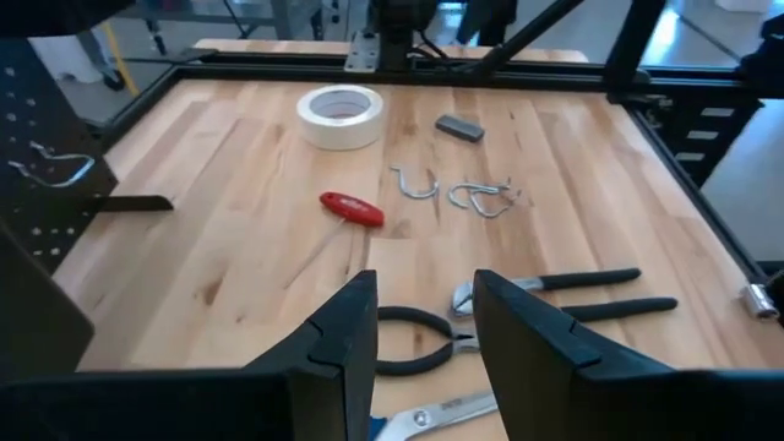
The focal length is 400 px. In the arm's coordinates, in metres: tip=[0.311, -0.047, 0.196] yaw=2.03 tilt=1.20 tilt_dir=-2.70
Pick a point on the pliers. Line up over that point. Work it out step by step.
Pliers: at (616, 310)
Where the gripper would land: below the picture
Offset right in the picture: about 0.184 m
Offset up in the picture: about 0.135 m
Picture right, in the arm's axes = (cos(yaw), sin(yaw)) = (cos(2.03), sin(2.03)) = (-0.443, 0.896)
Picture up, in the arm's axes = (-sin(yaw), cos(yaw)) = (-0.896, -0.443)
Move = offset right * picture right + offset up * picture up = 0.184 * (-0.443, 0.896) + 0.135 * (-0.896, -0.443) = (-0.202, 0.105) m
New position = tip + move = (0.311, -0.047) + (-0.202, 0.105) = (0.109, 0.058) m
Distance to move = sqrt((-0.202)^2 + 0.105^2) = 0.228 m
Lined up before the move (within 0.02 m)? 0.228 >= 0.02, so no
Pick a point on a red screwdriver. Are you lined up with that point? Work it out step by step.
Red screwdriver: at (355, 212)
Where the gripper would land: below the picture
Offset right in the picture: about -0.047 m
Offset up in the picture: about 0.253 m
Picture right, in the arm's axes = (cos(yaw), sin(yaw)) = (cos(2.03), sin(2.03)) = (-0.443, 0.896)
Picture up, in the arm's axes = (-sin(yaw), cos(yaw)) = (-0.896, -0.443)
Move = offset right * picture right + offset up * picture up = -0.047 * (-0.443, 0.896) + 0.253 * (-0.896, -0.443) = (-0.206, -0.154) m
New position = tip + move = (0.311, -0.047) + (-0.206, -0.154) = (0.105, -0.201) m
Distance to move = sqrt((-0.206)^2 + (-0.154)^2) = 0.257 m
Lined up (within 0.02 m)? 0.257 >= 0.02, so no
